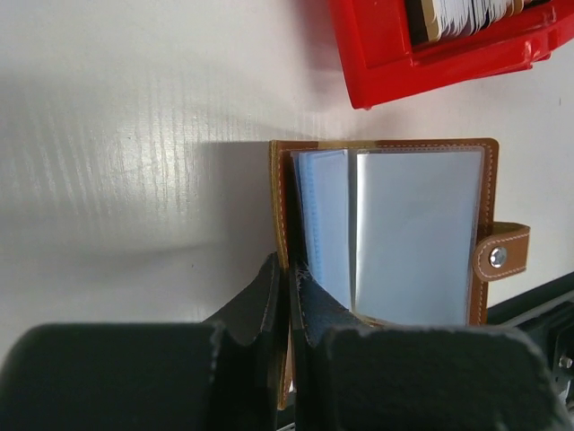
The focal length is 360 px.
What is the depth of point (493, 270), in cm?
16.1
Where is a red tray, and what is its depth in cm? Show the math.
Pixel: (386, 69)
Edge pixels: (340, 54), (550, 54)
Size in the image = 550 - 340 = 210 px
Actual size: about 8.1 cm
Distance = focal length * actual size / size in the image = 360 * 8.1 / 210 = 13.9 cm
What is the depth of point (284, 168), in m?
0.137
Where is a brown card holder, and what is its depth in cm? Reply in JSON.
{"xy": [500, 241], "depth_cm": 15.8}
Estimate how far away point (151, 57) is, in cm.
13.5
